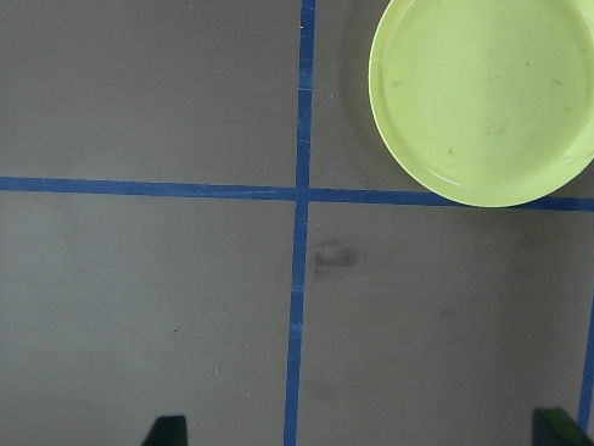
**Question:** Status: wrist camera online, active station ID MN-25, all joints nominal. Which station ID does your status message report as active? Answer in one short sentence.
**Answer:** The active station ID is MN-25.

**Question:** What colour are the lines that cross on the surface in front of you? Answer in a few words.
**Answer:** Dark blue

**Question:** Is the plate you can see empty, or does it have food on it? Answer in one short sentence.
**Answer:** The plate is empty.

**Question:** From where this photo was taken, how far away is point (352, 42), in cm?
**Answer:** 40.3

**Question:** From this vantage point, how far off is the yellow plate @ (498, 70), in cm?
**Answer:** 40.5

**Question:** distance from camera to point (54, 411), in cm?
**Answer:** 44.8

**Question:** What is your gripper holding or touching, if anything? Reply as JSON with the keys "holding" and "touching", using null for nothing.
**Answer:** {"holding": null, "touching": null}

